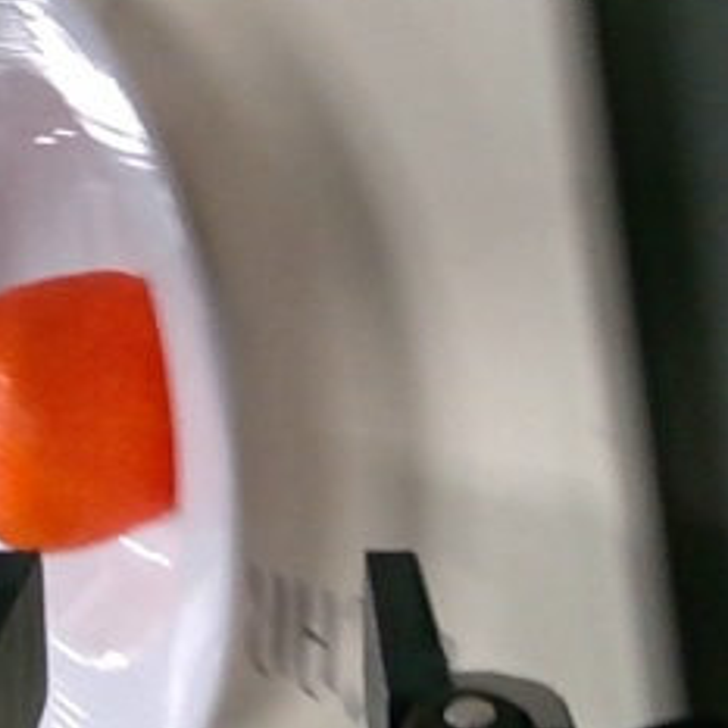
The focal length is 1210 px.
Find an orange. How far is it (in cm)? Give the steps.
Location: (51, 407)
Edge pixels: (32, 281), (76, 546)
Apparent size = √((76 − 32)² + (546 − 281)²) = 269 px
Real size ≈ 6.5 cm
Depth = focal length × real size / apparent size = 1210 × 6.5 / 269 = 29.2 cm
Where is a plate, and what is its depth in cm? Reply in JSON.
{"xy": [32, 173], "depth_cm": 37.7}
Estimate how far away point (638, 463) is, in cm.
19.6
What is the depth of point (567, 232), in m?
0.200
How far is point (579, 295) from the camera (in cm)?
20.0
